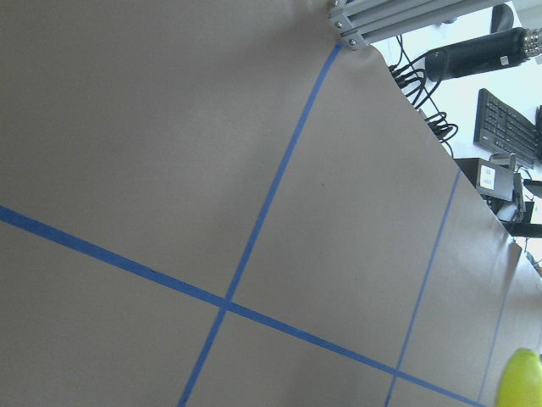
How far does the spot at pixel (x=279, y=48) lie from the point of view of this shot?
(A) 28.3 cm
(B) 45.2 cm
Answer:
(B) 45.2 cm
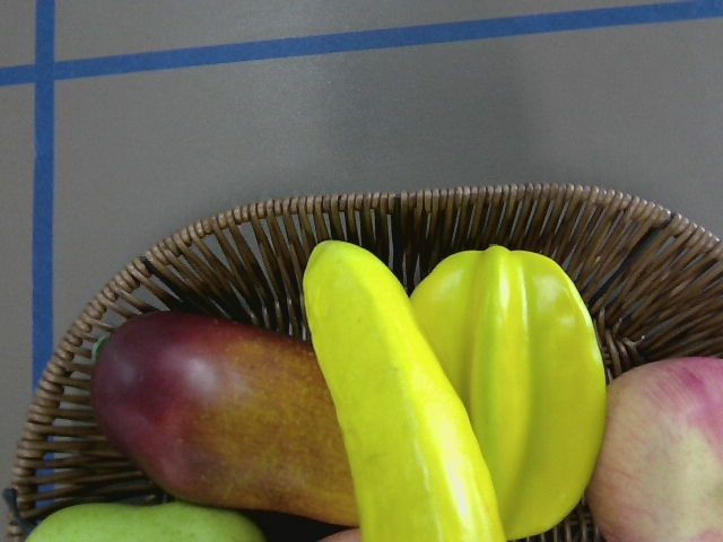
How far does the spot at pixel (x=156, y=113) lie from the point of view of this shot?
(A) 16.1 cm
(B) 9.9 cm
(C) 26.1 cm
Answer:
(C) 26.1 cm
